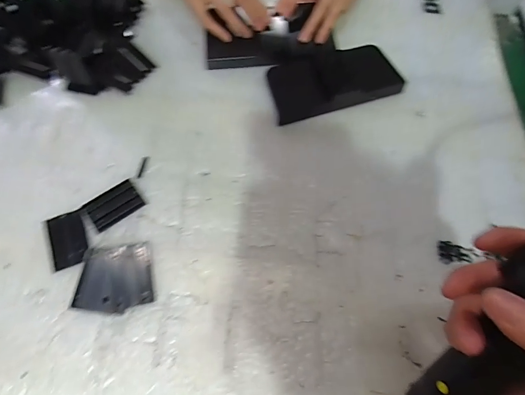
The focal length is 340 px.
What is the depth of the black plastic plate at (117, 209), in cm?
34.7
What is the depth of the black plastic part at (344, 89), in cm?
41.5
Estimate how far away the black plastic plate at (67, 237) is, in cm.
32.8
